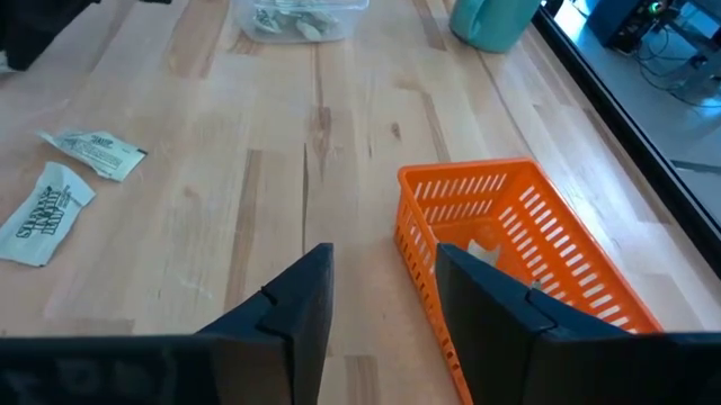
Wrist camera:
Operator: Do the jaws appear to the left of the green-white packet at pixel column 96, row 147?
Robot: No
Operator: I need the green-white packet at the basket at pixel column 489, row 201. Do I move it left or right in the picture?
Robot: Right
